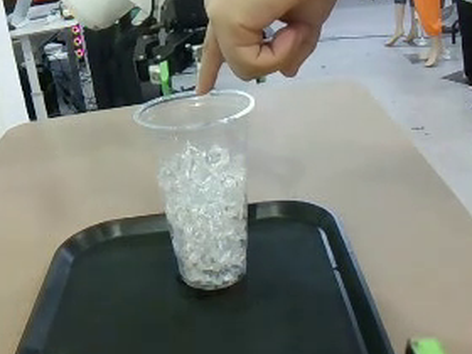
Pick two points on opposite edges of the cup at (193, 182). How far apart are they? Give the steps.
Actual size ≈ 15.0 cm
Edges: (193, 93), (193, 287)
Size in the image = 287 - 93 = 194 px
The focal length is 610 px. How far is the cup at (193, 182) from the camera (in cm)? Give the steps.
Distance from the camera = focal length * actual size / size in the image = 610 * 15.0 / 194 = 47.2 cm
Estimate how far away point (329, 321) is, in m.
0.412
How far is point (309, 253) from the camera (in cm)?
49.4
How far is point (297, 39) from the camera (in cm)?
40.3
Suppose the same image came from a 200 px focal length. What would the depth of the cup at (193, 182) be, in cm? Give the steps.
Distance from the camera = focal length * actual size / size in the image = 200 * 15.0 / 194 = 15.5 cm
